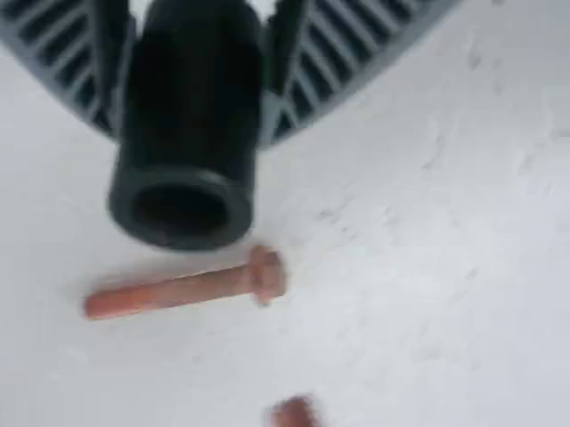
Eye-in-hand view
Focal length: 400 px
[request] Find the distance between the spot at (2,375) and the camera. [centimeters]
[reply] It's roughly 24.6 cm from the lens.
